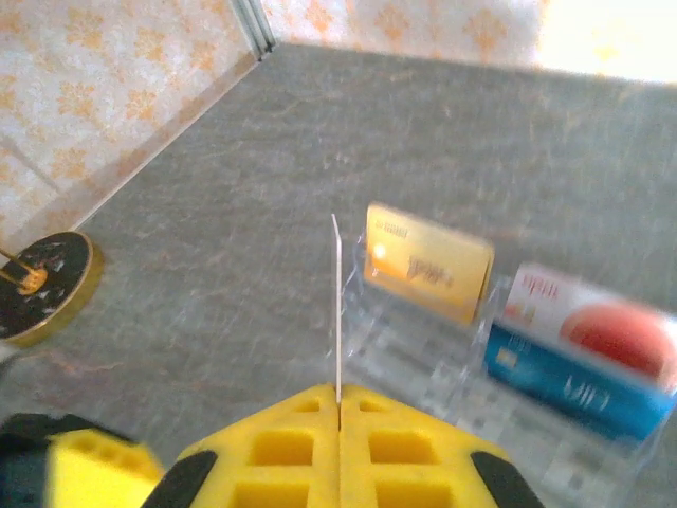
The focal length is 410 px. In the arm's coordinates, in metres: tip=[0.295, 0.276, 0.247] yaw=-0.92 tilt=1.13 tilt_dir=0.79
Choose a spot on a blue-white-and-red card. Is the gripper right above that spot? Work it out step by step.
Blue-white-and-red card: at (582, 349)
Spot straight below the gripper: below the picture
Offset right in the picture ≈ 0.091 m
Offset up in the picture ≈ 0.062 m
Picture right, in the arm's axes = (cos(yaw), sin(yaw)) = (cos(-0.92), sin(-0.92)) = (0.606, -0.796)
Picture up, in the arm's axes = (-sin(yaw), cos(yaw)) = (0.796, 0.606)
Move = offset right × picture right + offset up × picture up = 0.091 × (0.606, -0.796) + 0.062 × (0.796, 0.606) = (0.104, -0.035) m
New position = tip + move = (0.295, 0.276) + (0.104, -0.035) = (0.399, 0.241) m
Distance to move = √(0.104² + (-0.035)²) = 0.110 m
Lined up (within 0.02 m)? 0.110 ≥ 0.02, so no
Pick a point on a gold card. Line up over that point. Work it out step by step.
Gold card: at (428, 261)
Spot straight below the gripper: below the picture
Offset right in the picture ≈ 0.020 m
Offset up in the picture ≈ 0.130 m
Picture right, in the arm's axes = (cos(yaw), sin(yaw)) = (cos(-0.92), sin(-0.92)) = (0.606, -0.796)
Picture up, in the arm's axes = (-sin(yaw), cos(yaw)) = (0.796, 0.606)
Move = offset right × picture right + offset up × picture up = 0.020 × (0.606, -0.796) + 0.130 × (0.796, 0.606) = (0.116, 0.063) m
New position = tip + move = (0.295, 0.276) + (0.116, 0.063) = (0.411, 0.339) m
Distance to move = √(0.116² + 0.063²) = 0.132 m
Lined up already (within 0.02 m)? 0.132 ≥ 0.02, so no
